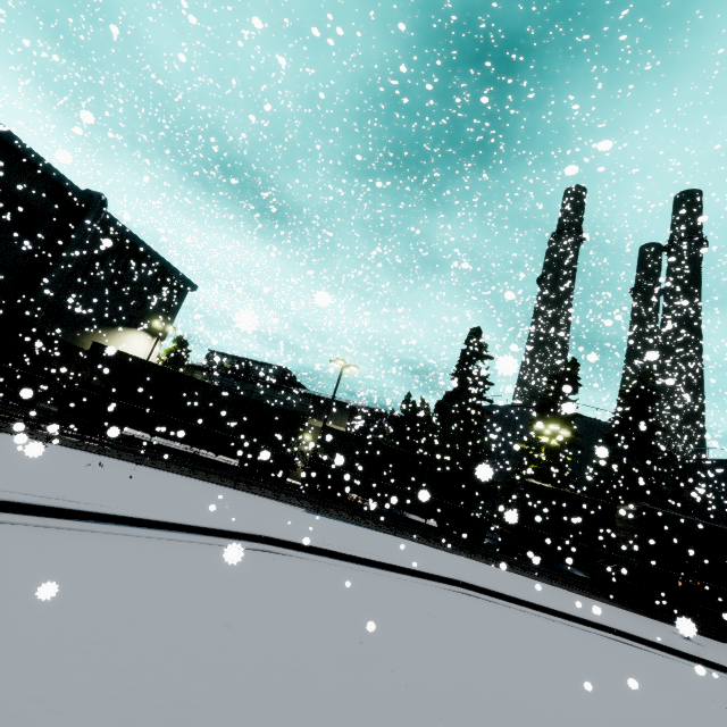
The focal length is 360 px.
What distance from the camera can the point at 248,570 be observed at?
23.5 ft

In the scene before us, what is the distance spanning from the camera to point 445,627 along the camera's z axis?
7.57 m

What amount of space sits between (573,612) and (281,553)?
9.85 m

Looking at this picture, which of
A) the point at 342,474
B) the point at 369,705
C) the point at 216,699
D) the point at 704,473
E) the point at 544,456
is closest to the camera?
the point at 216,699

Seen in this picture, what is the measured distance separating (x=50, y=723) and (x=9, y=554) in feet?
10.7

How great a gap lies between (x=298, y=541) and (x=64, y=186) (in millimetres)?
31704

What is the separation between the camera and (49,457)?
10188 mm

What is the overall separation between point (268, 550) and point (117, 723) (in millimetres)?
6143

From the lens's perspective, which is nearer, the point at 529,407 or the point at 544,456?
the point at 544,456

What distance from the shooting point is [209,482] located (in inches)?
626

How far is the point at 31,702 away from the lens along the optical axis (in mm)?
2846

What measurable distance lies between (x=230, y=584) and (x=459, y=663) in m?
4.07

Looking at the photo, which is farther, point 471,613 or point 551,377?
point 551,377

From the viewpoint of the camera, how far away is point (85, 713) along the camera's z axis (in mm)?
2902

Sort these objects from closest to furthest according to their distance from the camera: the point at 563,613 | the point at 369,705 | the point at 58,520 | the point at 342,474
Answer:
the point at 369,705, the point at 58,520, the point at 563,613, the point at 342,474

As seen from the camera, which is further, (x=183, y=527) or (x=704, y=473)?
(x=704, y=473)

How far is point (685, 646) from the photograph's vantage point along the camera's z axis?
12.3 m

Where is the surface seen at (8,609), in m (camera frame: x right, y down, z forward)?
(-3.74, 2.59, 3.83)

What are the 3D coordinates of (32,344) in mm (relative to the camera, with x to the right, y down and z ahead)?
(-24681, -1397, 27094)

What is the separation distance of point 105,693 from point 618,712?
307 inches

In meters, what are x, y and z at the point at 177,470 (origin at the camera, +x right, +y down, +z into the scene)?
(-8.06, 4.66, 15.78)

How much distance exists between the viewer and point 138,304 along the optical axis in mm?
34938

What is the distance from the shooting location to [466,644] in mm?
6980
